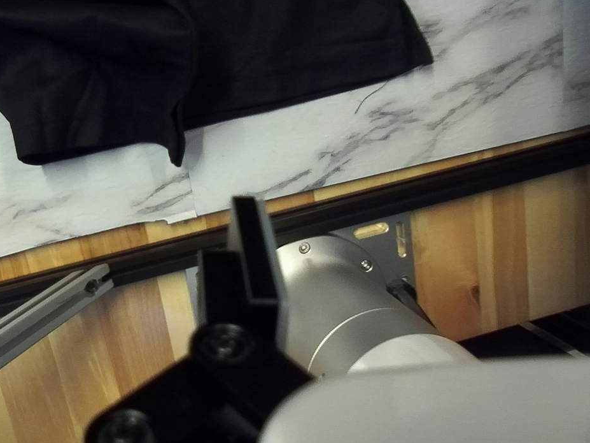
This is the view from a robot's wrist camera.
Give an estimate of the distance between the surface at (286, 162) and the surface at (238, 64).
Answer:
about 83 millimeters
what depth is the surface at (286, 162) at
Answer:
about 512 millimeters
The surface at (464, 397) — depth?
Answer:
about 81 millimeters
